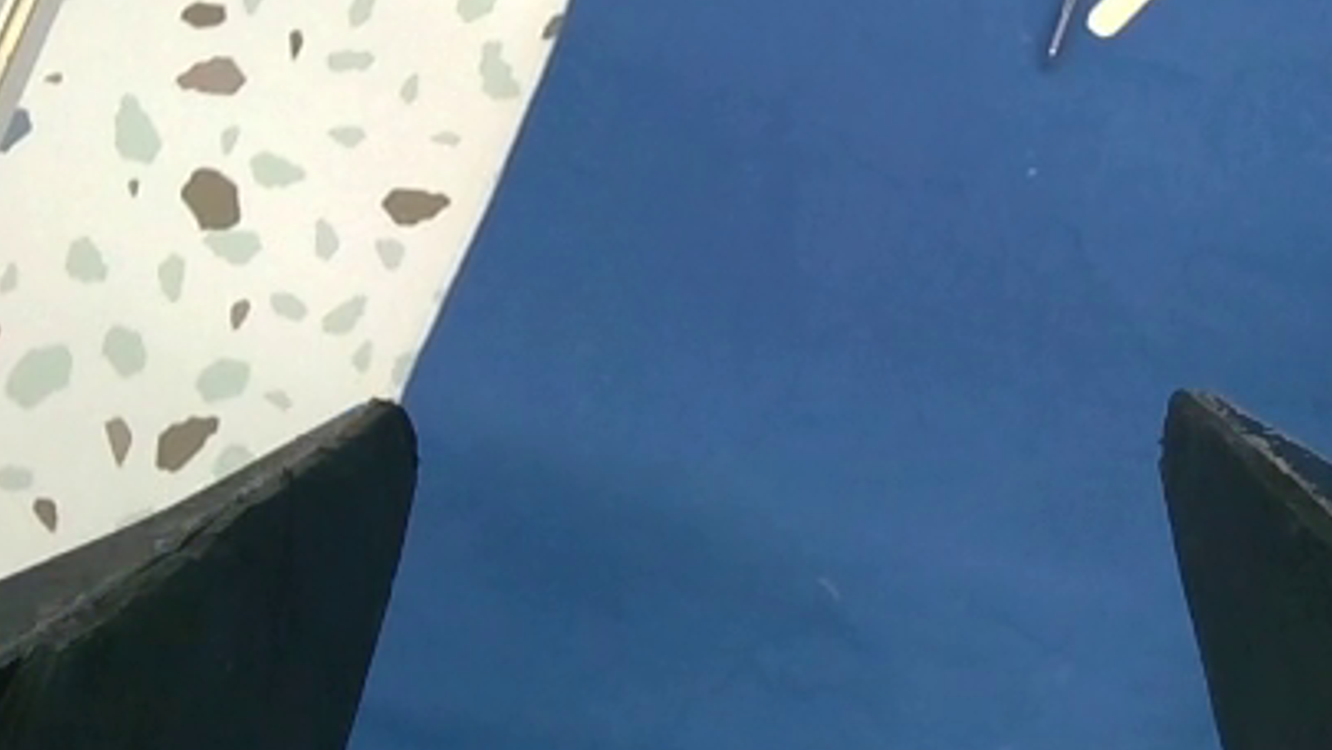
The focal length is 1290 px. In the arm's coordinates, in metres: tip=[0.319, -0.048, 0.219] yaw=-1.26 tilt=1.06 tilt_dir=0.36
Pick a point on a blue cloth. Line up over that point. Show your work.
Blue cloth: pixel (790, 659)
Spot straight below the gripper: (877, 461)
Error right in the picture ~ -0.023 m
Error up in the picture ~ -0.051 m
Picture right, in the arm's axes = (cos(yaw), sin(yaw)) = (cos(-1.26), sin(-1.26)) = (0.306, -0.952)
Picture up, in the arm's axes = (-sin(yaw), cos(yaw)) = (0.952, 0.306)
Move = error right * picture right + error up * picture up = -0.023 * (0.306, -0.952) + (-0.051) * (0.952, 0.306) = (-0.056, 0.006) m
Target = tip + move = (0.319, -0.048) + (-0.056, 0.006) = (0.263, -0.042) m
Distance to move = sqrt((-0.056)**2 + 0.006**2) = 0.056 m
Lined up before the move (within 0.02 m)? 0.056 >= 0.02, so no
